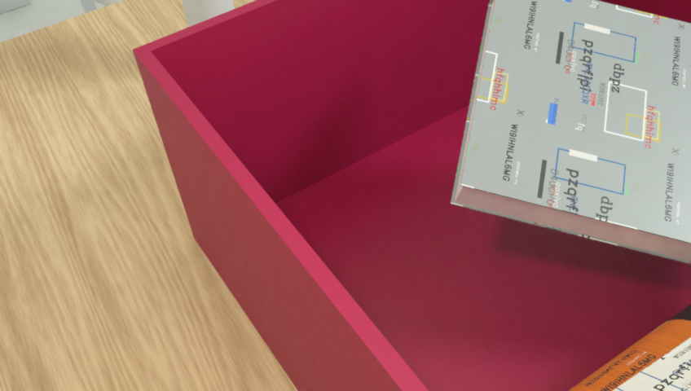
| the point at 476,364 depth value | 46.4 cm |
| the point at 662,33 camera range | 45.1 cm |
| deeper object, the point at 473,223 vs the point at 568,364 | the point at 473,223 |
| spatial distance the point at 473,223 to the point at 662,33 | 17.8 cm |
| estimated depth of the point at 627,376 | 37.5 cm |
